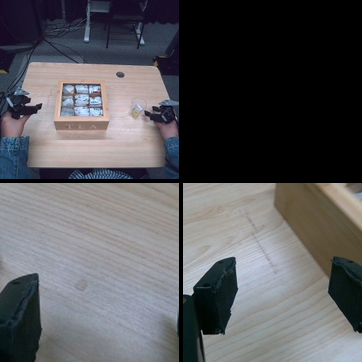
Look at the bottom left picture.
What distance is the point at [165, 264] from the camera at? 5.0 inches.
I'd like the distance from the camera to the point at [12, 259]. 5.2 inches.
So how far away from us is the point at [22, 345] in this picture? 2.8 inches.
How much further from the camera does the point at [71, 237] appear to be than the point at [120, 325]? 1.0 inches.
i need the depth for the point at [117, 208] 5.8 inches.
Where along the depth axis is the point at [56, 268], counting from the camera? 5.0 inches.
